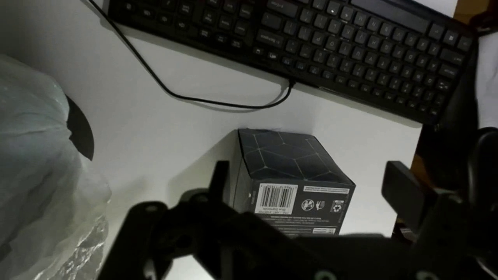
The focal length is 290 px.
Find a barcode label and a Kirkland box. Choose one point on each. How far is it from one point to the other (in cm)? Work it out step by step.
Barcode label: pixel (275, 193), depth ≈ 28.8 cm
Kirkland box: pixel (291, 186), depth ≈ 28.8 cm
Offset across the image ≈ 1.8 cm
Depth offset = 28.8 - 28.8 = 0.0 cm
Total distance = √(offset across the image² + depth offset²) = √(1.8² + 0.0²) = 1.8 cm
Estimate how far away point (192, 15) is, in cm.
31.8
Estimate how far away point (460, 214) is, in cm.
10.5
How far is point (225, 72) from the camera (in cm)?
36.8
